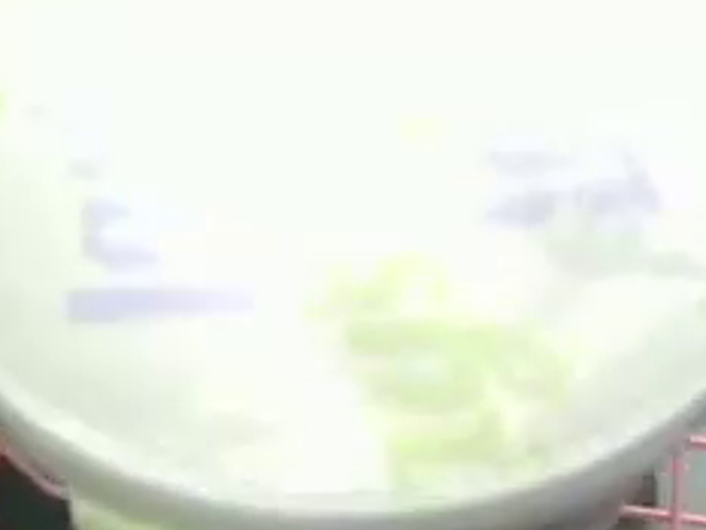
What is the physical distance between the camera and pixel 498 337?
6.3cm

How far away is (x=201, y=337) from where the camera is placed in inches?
2.46

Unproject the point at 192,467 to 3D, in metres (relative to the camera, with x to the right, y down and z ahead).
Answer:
(-0.010, 0.012, 0.058)

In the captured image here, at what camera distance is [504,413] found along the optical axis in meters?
0.061

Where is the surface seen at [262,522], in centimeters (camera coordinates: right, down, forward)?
(-0.5, 1.5, 5.7)

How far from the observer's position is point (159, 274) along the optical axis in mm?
65

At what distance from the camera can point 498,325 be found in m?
0.064

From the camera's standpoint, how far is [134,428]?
6.0 centimetres

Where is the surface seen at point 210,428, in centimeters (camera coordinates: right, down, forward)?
(-0.9, 1.0, 5.9)

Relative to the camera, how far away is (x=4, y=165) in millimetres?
70

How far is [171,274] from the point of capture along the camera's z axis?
0.065 metres

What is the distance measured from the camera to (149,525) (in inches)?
2.39
